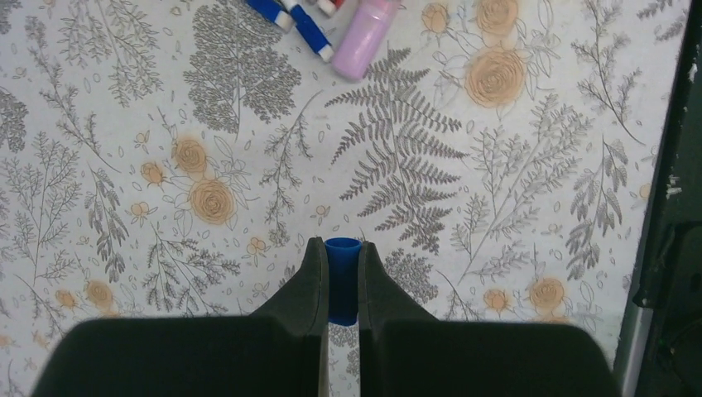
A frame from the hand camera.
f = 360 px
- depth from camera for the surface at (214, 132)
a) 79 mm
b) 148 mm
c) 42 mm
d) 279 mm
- d)
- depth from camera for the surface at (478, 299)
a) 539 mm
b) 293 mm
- b)
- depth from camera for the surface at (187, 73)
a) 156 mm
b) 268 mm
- b)
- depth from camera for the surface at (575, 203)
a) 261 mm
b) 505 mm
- a)
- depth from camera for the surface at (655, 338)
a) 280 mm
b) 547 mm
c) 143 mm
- a)
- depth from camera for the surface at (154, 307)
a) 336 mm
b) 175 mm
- a)
